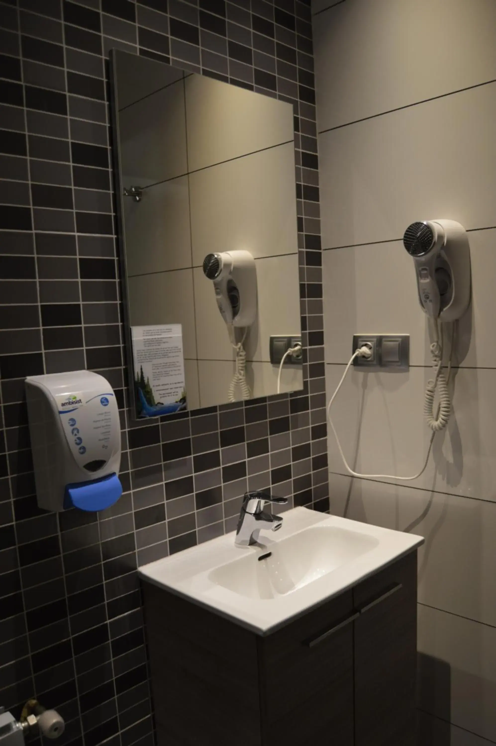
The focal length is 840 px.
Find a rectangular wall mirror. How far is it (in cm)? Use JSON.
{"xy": [204, 235], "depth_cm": 178.2}
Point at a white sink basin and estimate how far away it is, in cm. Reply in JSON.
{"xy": [279, 568], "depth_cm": 179.4}
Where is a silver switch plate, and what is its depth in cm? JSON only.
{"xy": [383, 350], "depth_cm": 194.1}
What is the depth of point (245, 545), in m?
1.782
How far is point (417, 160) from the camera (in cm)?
183.6
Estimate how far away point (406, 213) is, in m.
1.872
